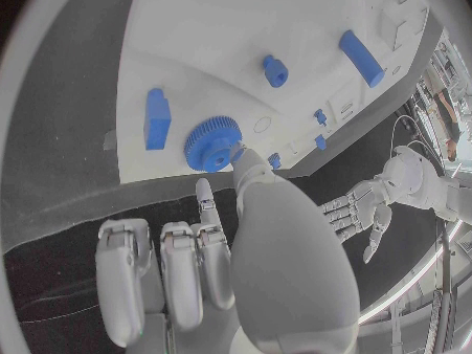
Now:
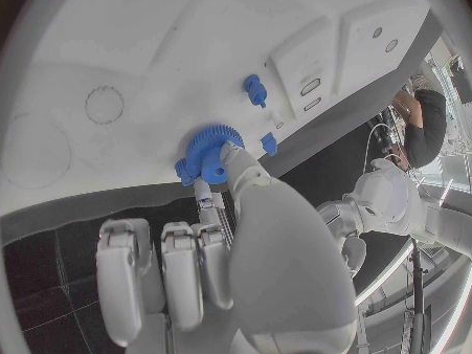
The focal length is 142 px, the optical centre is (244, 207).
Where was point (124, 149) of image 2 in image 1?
[255, 145]
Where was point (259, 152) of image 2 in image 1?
[312, 146]
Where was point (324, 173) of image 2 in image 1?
[360, 162]
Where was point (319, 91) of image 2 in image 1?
[351, 108]
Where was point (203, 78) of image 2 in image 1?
[301, 113]
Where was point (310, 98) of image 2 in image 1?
[346, 113]
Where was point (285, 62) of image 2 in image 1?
[334, 101]
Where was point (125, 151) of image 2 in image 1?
[254, 146]
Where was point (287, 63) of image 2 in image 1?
[335, 101]
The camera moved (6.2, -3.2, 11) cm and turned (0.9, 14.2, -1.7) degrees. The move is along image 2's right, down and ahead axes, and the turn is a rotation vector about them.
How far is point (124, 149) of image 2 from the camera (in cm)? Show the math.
In image 1: (255, 145)
Lens distortion: too large to triangulate
Estimated depth ≈ 8.2 cm
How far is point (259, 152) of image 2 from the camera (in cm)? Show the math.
In image 1: (312, 146)
Lens distortion: too large to triangulate
Estimated depth ≈ 24.9 cm
